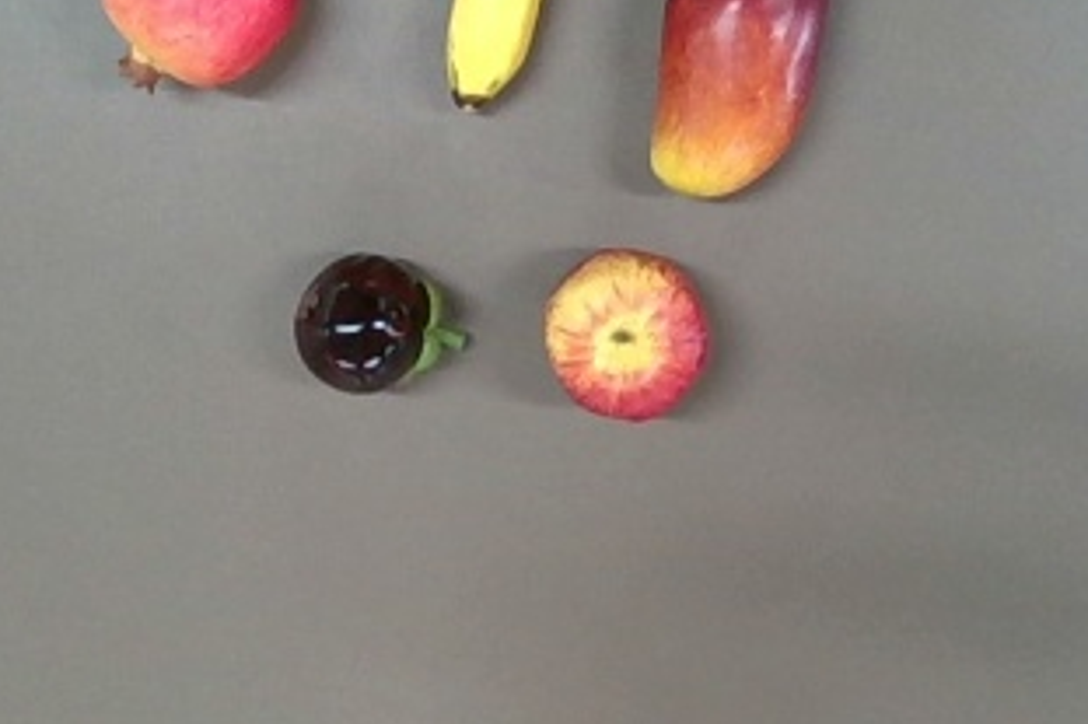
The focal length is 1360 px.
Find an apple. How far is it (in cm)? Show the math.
Pixel: (627, 337)
Edge pixels: (544, 334), (708, 334)
Apparent size = 708 − 544 = 164 px
Actual size ≈ 7.0 cm
Depth = focal length × actual size ÷ apparent size = 1360 × 7.0 ÷ 164 = 58.0 cm
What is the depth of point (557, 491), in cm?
65.3
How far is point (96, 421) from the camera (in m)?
0.658
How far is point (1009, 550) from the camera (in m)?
0.646
